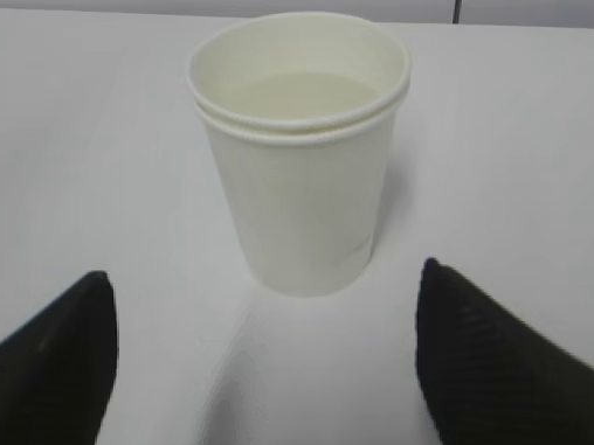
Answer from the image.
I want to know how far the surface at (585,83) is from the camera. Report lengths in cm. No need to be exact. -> Around 33 centimetres.
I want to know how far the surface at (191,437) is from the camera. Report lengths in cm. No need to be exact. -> Around 18 centimetres.
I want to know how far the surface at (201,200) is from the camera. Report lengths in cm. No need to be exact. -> Around 27 centimetres.
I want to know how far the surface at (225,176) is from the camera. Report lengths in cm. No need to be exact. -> Around 19 centimetres.
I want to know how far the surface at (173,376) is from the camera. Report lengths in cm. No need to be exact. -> Around 20 centimetres.
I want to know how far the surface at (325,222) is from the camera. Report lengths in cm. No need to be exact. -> Around 19 centimetres.
